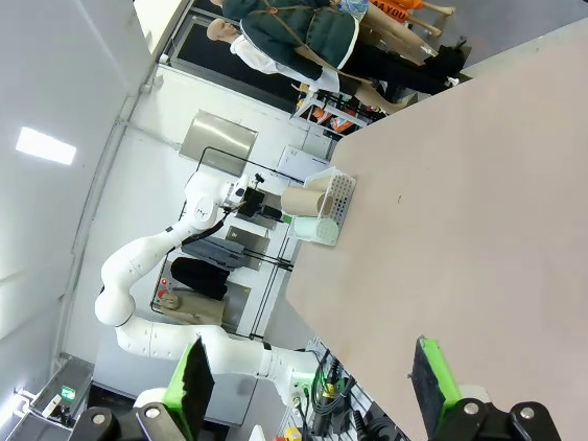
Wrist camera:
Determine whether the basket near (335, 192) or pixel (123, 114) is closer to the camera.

basket near (335, 192)

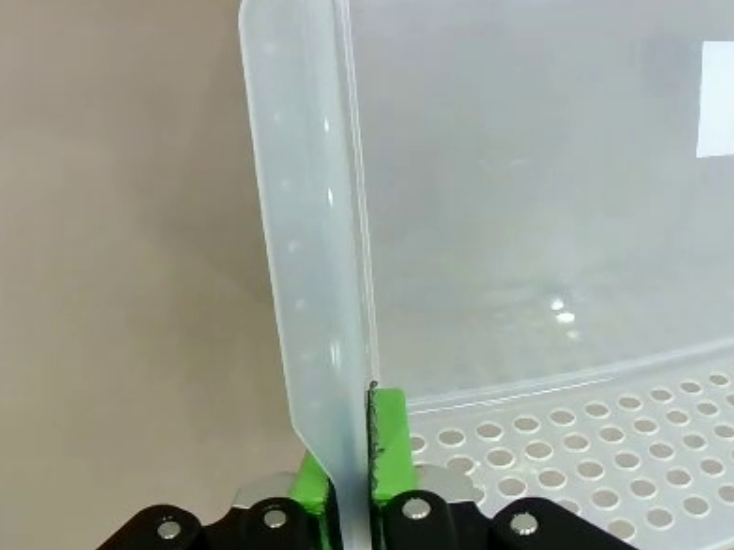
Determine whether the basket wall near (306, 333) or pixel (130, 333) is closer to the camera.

basket wall near (306, 333)

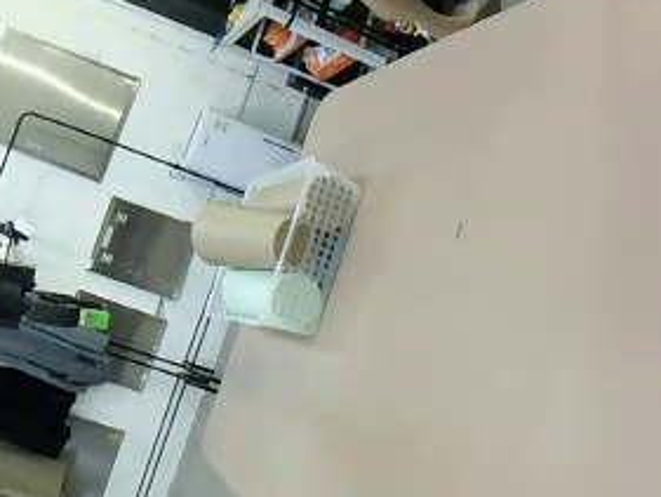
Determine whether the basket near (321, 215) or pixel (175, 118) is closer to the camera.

basket near (321, 215)

